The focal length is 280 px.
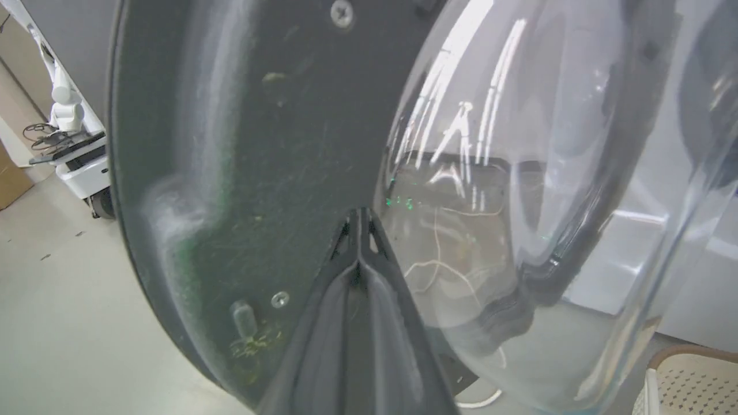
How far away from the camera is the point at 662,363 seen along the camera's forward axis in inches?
14.20

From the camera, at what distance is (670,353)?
1.204 ft
